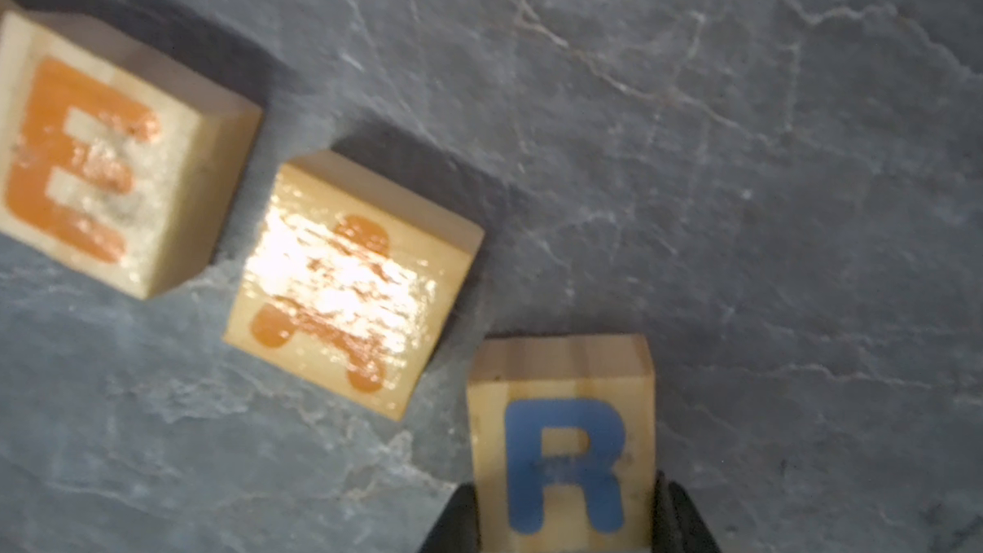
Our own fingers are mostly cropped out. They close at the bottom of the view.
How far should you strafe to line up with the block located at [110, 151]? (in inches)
2.5 inches left
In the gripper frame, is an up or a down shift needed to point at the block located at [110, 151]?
up
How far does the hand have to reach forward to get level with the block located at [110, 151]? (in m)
0.010 metres
